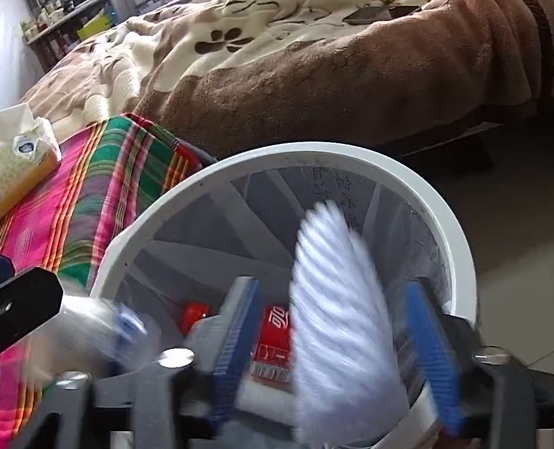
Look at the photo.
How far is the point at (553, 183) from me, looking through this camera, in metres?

0.721 metres

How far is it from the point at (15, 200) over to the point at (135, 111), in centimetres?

27.4 centimetres

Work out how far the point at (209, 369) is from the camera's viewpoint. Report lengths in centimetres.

7.9 centimetres

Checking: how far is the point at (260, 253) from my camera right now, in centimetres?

33.0 centimetres

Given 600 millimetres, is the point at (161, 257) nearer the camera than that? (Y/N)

Y

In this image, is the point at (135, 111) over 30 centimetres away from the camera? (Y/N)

Y

